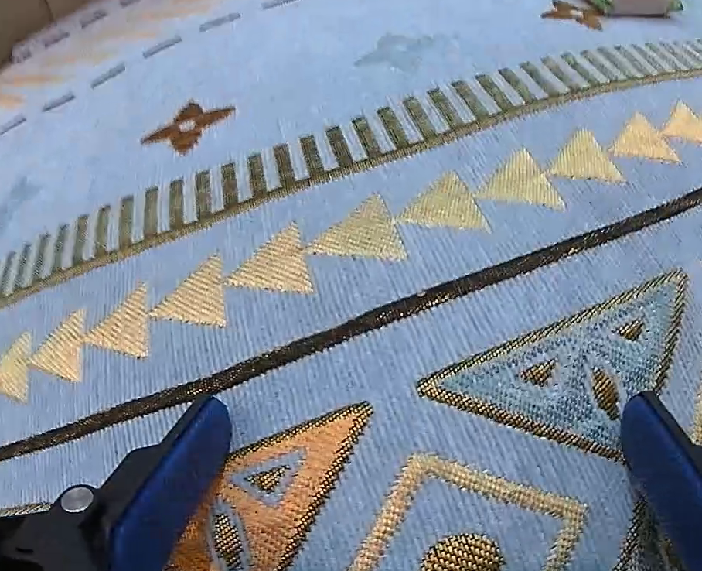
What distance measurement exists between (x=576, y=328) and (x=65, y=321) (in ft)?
0.552

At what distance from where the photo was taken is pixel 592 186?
0.465 feet

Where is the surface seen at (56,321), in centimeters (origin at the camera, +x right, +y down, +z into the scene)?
(-11.1, 1.4, 15.3)

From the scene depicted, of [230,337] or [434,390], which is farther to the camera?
[230,337]

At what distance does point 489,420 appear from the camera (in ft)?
0.351

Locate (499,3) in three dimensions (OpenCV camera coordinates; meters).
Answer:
(0.077, -0.156, 0.220)

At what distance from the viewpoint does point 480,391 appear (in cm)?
11.2

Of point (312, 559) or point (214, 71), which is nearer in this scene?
point (312, 559)

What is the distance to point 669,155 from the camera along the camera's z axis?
143 mm

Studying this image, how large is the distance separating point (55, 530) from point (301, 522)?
0.187ft

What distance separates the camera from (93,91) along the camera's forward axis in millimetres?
249

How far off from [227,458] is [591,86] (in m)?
0.194

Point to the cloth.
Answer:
[344,204]

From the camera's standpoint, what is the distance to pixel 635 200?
0.135 m

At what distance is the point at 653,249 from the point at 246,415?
12.8 cm

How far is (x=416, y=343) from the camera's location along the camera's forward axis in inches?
4.81

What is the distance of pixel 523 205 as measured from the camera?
14.2cm

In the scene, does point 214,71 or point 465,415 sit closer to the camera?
point 465,415
